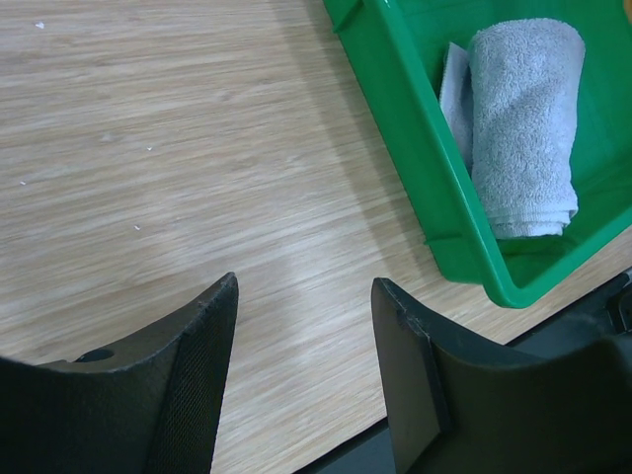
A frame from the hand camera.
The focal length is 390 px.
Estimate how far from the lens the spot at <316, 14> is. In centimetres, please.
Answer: The camera is separated from the spot at <316, 14> by 25.3 centimeters.
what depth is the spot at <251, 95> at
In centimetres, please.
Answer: The camera is separated from the spot at <251, 95> by 22.9 centimeters.
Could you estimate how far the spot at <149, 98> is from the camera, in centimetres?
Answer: The range from the camera to the spot at <149, 98> is 20.6 centimeters.
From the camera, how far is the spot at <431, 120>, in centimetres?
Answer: The spot at <431, 120> lies at roughly 20.3 centimeters from the camera.
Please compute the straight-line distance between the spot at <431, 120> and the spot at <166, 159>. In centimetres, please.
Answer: The spot at <431, 120> and the spot at <166, 159> sit about 14.2 centimeters from each other.
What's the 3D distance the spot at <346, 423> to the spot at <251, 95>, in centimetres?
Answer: The segment joining the spot at <346, 423> and the spot at <251, 95> has a length of 20.4 centimeters.
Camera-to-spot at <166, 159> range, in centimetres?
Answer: The camera sees the spot at <166, 159> at a depth of 20.7 centimeters.
